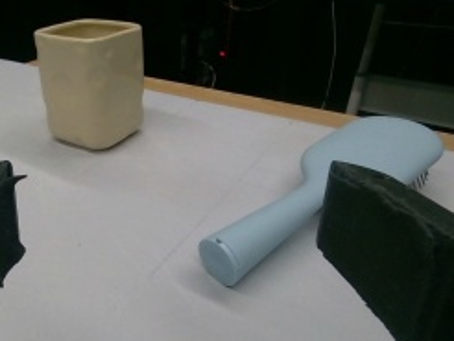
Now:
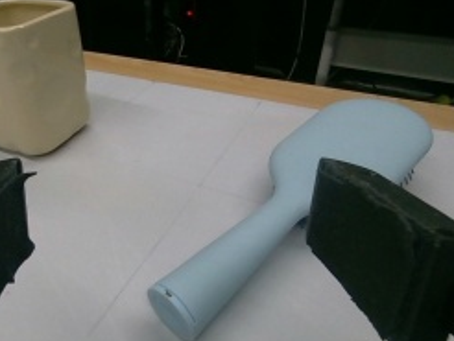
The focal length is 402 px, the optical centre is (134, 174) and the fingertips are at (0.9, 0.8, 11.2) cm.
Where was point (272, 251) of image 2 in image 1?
[297, 230]
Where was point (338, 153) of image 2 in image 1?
[354, 158]
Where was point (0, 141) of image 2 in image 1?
[69, 135]
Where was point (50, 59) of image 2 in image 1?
[119, 69]
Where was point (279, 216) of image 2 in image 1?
[306, 201]
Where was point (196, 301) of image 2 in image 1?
[240, 250]
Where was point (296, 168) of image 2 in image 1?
[322, 166]
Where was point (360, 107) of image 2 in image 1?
[378, 122]
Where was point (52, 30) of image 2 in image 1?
[123, 45]
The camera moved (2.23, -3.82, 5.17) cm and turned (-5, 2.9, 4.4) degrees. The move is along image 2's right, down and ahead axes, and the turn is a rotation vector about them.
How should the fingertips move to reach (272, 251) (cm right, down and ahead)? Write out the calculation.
Match in image 1: (297, 230)
Lens distortion: small
Corrected for the turn = (297, 230) rotated by (5, -2.9, -4.4) degrees = (275, 182)
Shift in y = 182 - 251 = -69 px
Pixels from centre = 182 - 174 = 8 px
Depth = (focal length * move down - pixels from centre * move ahead) / shift = (402 * (-3.82) - 8 * 5.17) / (-69) = (-1535.64 - 41.36) / (-69) = -1577 / (-69) = 22.9 cm
Right of the camera = (x - centre x) * depth / focal length = (272 - 134) * 22.9 / 402 = 7.9 cm
Down from the camera = (y - centre y) * depth / focal length = (251 - 174) * 22.9 / 402 = 4.4 cm
From the fingertips = (right, down, depth) - fingertips = (7.9, 4.4, 22.9) - (0.9, 0.8, 11.2) = (7.0, 3.6, 11.7) cm
Between the fingers? no
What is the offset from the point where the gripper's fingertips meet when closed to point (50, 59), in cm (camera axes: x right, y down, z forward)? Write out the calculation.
Match in image 1: (119, 69)
Lens distortion: small
Corrected for the turn = (119, 69) rotated by (5, -2.9, -4.4) degrees = (88, 32)
Shift in x = 88 - 50 = 38 px
Pixels from centre = 88 - 134 = -46 px
Depth = (focal length * move right - pixels from centre * move ahead) / shift = (402 * 2.23 - (-46) * 5.17) / 38 = (896.46 - (-237.82)) / 38 = 1134.28 / 38 = 29.8 cm
Right of the camera = (x - centre x) * depth / focal length = (50 - 134) * 29.8 / 402 = -6.2 cm
Down from the camera = (y - centre y) * depth / focal length = (59 - 174) * 29.8 / 402 = -8.5 cm
From the fingertips = (right, down, depth) - fingertips = (-6.2, -8.5, 29.8) - (0.9, 0.8, 11.2) = (-7.1, -9.3, 18.6) cm
Between the fingers? no
